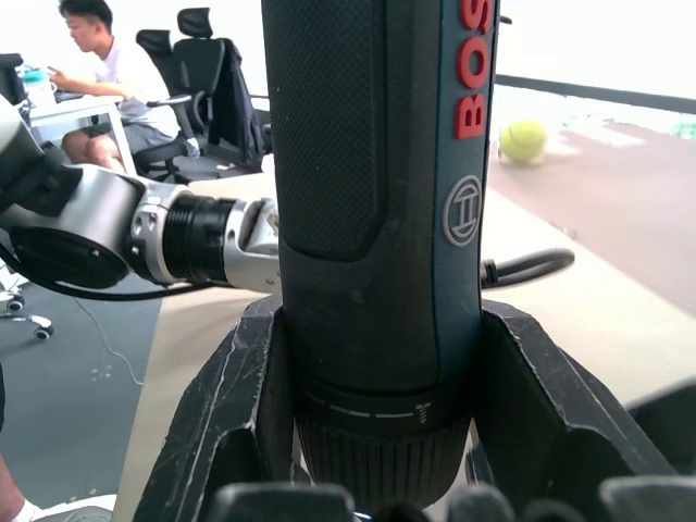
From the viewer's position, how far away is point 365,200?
6.3 cm

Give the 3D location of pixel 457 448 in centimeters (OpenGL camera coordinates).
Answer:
(2.1, -4.0, -8.7)

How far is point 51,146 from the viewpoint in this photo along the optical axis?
0.857ft

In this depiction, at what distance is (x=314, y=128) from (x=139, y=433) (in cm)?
24.9

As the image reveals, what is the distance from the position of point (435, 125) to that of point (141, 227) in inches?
9.86

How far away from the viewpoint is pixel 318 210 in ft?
0.22

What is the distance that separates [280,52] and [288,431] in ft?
0.21

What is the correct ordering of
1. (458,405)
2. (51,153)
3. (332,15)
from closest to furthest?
(332,15), (458,405), (51,153)

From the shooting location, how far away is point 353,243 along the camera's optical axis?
0.214 feet

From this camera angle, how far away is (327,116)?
2.43 inches

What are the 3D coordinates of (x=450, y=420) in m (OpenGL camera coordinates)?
(0.019, -0.031, -0.080)

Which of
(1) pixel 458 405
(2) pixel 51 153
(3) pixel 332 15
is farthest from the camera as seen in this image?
(2) pixel 51 153

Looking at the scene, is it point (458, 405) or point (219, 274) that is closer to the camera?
point (458, 405)

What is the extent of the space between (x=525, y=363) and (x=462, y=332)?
0.01m

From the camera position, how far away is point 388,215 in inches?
2.48

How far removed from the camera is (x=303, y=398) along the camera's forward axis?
0.266 feet

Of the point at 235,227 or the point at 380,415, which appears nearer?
the point at 380,415

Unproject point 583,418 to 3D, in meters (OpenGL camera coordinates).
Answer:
(0.032, -0.022, -0.058)

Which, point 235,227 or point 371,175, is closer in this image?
point 371,175

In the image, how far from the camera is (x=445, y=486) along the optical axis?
9.1cm

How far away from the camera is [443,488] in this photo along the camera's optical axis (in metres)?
0.09

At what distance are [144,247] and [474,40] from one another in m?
0.25
